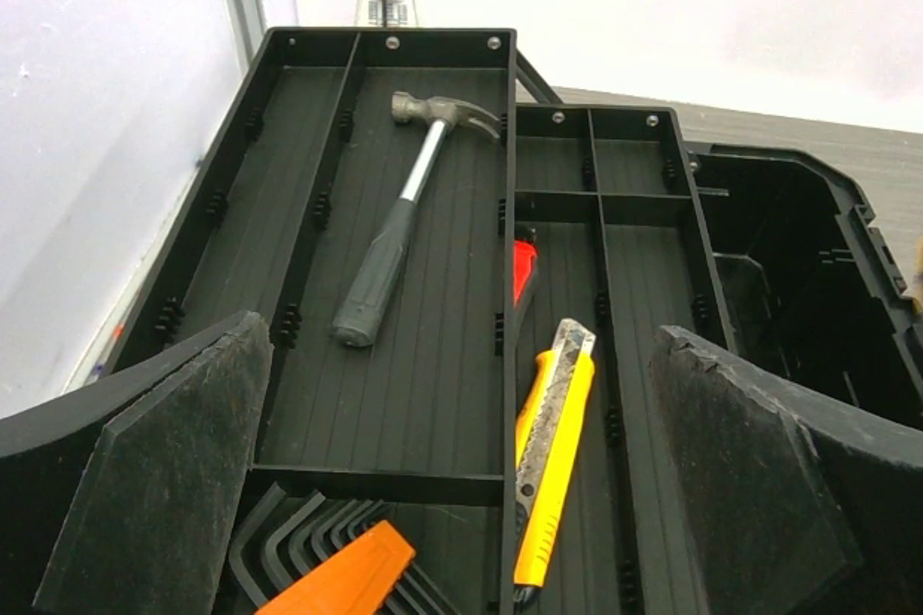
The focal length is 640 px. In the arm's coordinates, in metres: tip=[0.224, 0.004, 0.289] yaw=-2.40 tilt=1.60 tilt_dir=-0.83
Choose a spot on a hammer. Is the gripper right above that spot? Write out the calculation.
Hammer: pixel (448, 113)
Spot straight below the gripper: (447, 497)
Offset right in the picture ≈ -0.003 m
Offset up in the picture ≈ 0.213 m
Picture right, in the arm's axes = (cos(yaw), sin(yaw)) = (cos(-2.40), sin(-2.40)) = (-0.737, -0.675)
Picture up, in the arm's axes = (-sin(yaw), cos(yaw)) = (0.675, -0.737)
Move = offset right × picture right + offset up × picture up = -0.003 × (-0.737, -0.675) + 0.213 × (0.675, -0.737) = (0.146, -0.155) m
Target = tip + move = (0.224, 0.004) + (0.146, -0.155) = (0.370, -0.151) m
Length of the move = √(0.146² + (-0.155)²) = 0.213 m
Lined up (within 0.02 m)? 0.213 ≥ 0.02, so no
